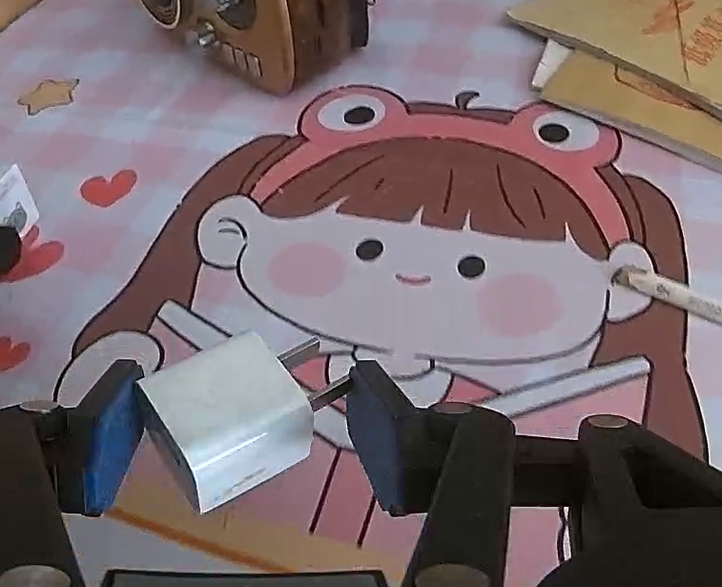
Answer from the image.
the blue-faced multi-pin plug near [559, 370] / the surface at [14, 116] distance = not in the image
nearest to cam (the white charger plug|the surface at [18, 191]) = the white charger plug
